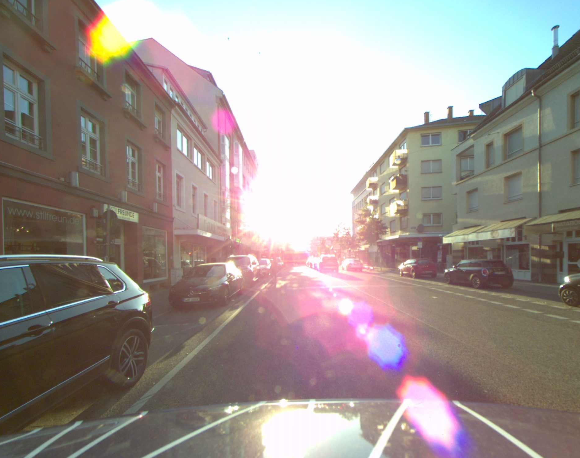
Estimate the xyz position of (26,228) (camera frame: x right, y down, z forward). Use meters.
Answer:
(-10.35, 0.05, 12.08)

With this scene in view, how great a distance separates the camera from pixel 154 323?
312 inches

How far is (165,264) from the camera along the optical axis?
49.0ft

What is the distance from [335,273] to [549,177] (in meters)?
16.1

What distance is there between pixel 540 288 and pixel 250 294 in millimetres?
14005

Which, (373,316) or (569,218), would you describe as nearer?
(373,316)

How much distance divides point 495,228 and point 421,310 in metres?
14.5

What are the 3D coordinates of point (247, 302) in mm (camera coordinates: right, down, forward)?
(-1570, 2836, 10570)

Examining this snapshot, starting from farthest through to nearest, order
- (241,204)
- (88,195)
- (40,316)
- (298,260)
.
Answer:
1. (298,260)
2. (241,204)
3. (88,195)
4. (40,316)

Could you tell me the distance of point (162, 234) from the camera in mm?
15844

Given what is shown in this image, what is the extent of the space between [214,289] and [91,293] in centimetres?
576

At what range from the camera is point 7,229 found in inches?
318

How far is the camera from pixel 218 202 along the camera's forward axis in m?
25.1

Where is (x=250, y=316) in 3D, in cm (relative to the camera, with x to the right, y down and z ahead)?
(-110, 254, 792)

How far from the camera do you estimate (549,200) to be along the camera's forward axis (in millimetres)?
13741

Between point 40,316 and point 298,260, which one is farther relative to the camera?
point 298,260

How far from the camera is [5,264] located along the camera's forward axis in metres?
7.41

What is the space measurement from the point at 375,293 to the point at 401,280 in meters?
8.18

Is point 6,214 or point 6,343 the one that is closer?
point 6,343

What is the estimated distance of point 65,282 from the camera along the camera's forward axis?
9.98 feet

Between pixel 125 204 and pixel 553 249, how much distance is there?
20114 millimetres

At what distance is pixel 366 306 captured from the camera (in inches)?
338

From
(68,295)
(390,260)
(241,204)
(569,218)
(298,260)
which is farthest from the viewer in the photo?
(298,260)
